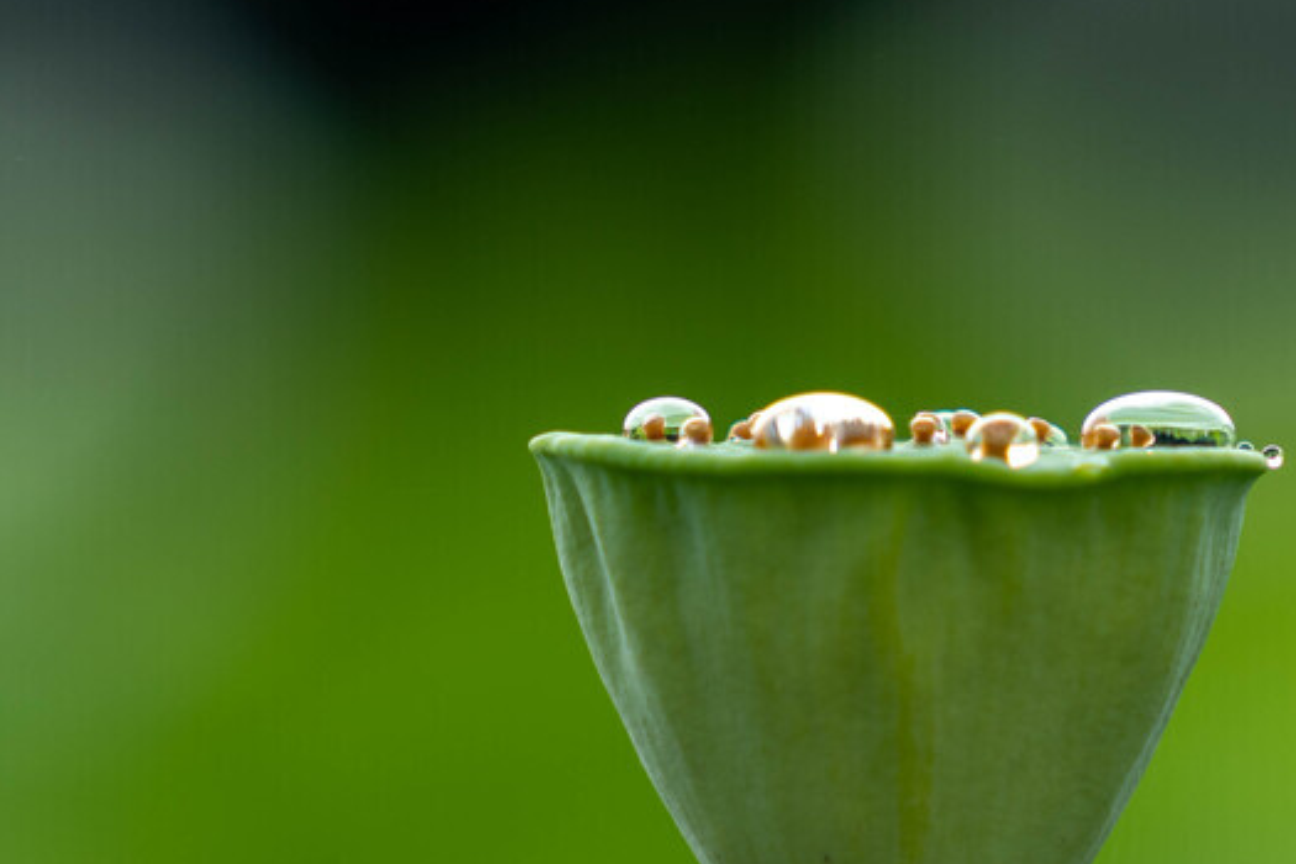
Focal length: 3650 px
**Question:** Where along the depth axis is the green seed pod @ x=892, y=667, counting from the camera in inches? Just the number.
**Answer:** 9.0

